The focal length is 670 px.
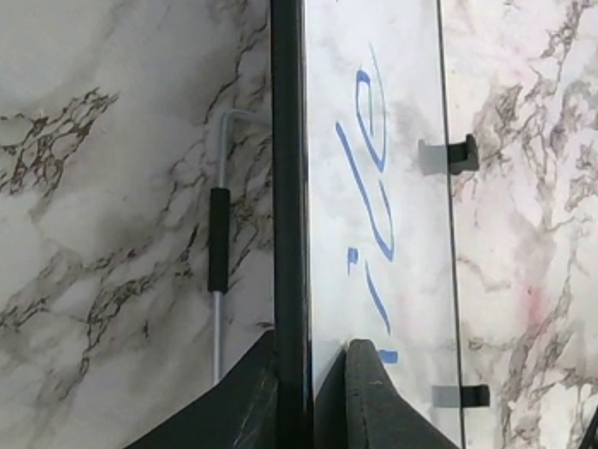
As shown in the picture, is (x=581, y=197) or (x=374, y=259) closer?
(x=374, y=259)

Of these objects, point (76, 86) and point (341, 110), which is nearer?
point (341, 110)

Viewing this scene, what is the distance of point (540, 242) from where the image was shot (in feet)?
1.576

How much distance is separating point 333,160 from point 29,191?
201 millimetres

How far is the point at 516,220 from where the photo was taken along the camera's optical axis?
471mm

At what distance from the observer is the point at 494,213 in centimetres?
46.1

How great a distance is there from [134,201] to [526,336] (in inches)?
11.12

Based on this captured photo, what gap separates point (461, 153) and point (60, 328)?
0.845 ft

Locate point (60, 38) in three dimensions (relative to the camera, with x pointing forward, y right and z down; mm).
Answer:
(325, -110, -86)

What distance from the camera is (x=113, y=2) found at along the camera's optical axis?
1.125 ft

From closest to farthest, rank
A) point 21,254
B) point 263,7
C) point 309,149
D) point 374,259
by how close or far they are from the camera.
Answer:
1. point 309,149
2. point 374,259
3. point 21,254
4. point 263,7

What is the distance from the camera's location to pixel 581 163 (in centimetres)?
52.6

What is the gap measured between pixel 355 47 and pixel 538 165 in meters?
0.361

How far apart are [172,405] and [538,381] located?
0.265m

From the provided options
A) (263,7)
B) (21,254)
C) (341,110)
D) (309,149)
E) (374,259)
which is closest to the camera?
(309,149)

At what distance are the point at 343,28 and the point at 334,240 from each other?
56mm

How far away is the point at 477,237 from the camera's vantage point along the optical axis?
44.7 centimetres

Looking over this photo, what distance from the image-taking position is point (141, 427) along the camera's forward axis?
1.006 feet

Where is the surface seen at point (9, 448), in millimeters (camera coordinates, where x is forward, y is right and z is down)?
(277, -119, 92)

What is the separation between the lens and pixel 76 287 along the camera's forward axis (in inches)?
12.02

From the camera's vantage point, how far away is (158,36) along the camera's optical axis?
0.352 meters

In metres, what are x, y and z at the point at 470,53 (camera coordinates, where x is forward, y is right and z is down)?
(0.479, 0.122, -0.121)

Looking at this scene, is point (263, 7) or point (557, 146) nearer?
point (263, 7)
